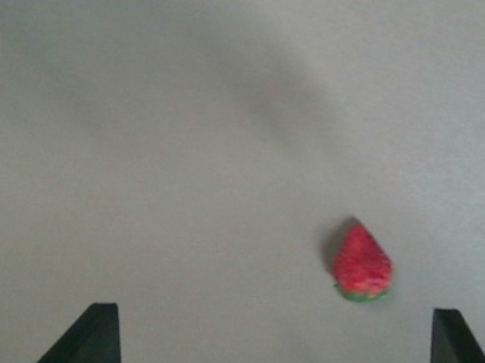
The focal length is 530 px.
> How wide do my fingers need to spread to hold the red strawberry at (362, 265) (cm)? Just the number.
3.0
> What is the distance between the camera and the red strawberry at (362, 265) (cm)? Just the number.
27.4
